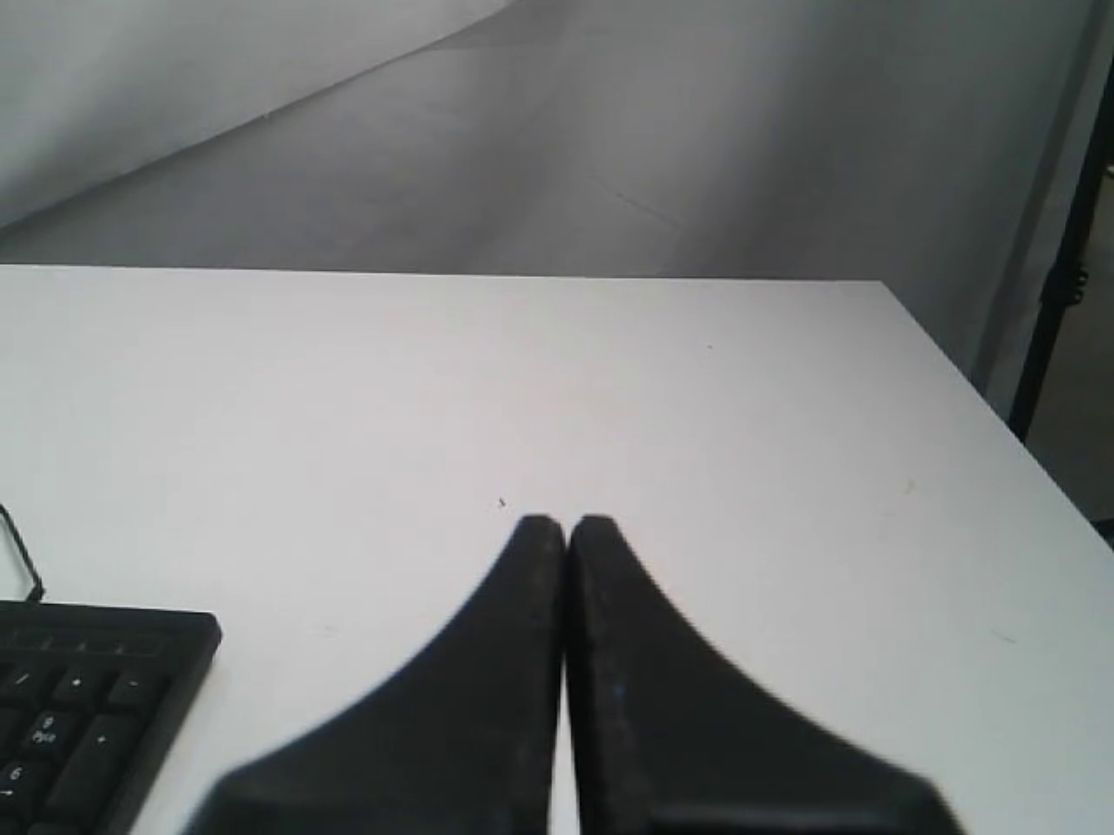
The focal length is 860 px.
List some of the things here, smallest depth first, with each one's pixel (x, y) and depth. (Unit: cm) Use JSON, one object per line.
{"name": "black keyboard", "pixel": [94, 701], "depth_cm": 29.9}
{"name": "black metal pole", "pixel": [1067, 275], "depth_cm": 86.0}

